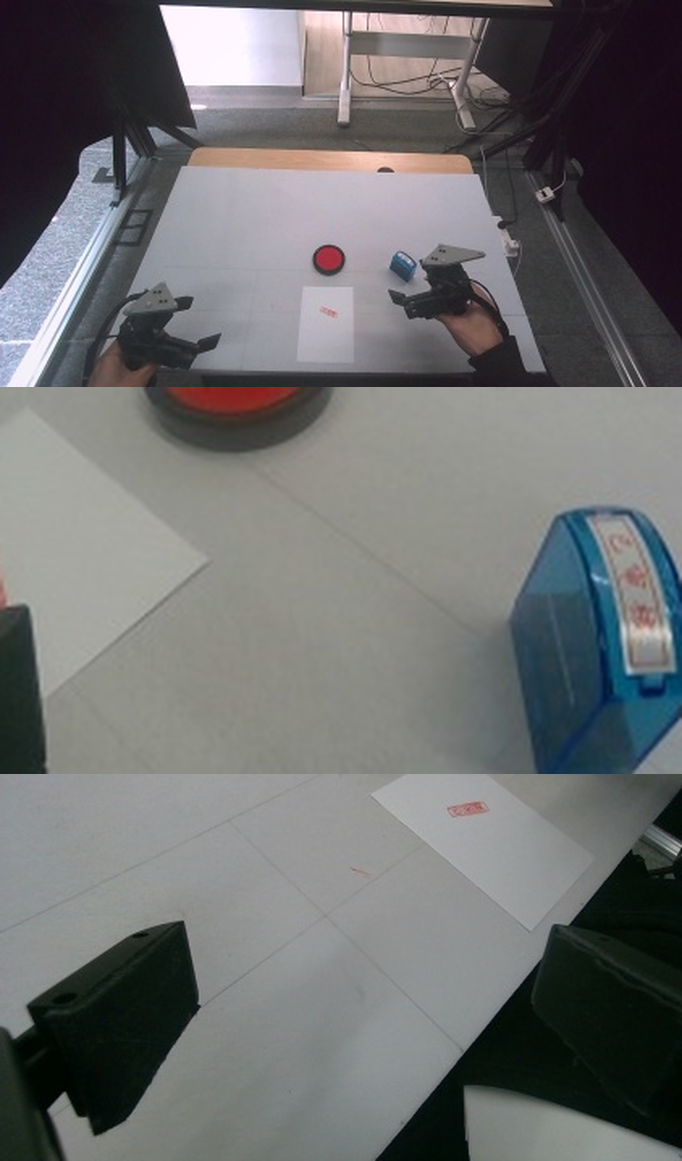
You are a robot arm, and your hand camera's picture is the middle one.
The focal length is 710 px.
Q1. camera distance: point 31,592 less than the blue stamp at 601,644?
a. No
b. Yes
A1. a. No

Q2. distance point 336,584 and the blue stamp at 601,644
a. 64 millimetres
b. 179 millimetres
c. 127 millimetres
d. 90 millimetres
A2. d. 90 millimetres

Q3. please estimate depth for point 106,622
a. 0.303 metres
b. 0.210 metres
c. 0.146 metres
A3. b. 0.210 metres

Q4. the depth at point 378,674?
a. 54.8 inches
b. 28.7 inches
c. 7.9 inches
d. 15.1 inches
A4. c. 7.9 inches

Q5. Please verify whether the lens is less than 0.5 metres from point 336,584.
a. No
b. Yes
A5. b. Yes

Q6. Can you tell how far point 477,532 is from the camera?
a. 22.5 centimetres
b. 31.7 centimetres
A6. a. 22.5 centimetres

